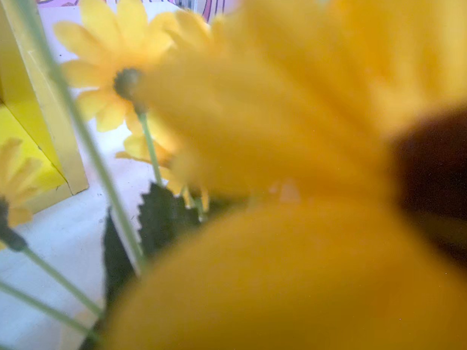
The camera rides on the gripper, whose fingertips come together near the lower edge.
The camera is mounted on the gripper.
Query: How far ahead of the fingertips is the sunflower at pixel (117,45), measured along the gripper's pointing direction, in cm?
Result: 6.3
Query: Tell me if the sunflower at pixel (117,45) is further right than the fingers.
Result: No.
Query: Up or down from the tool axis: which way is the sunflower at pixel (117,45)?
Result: up
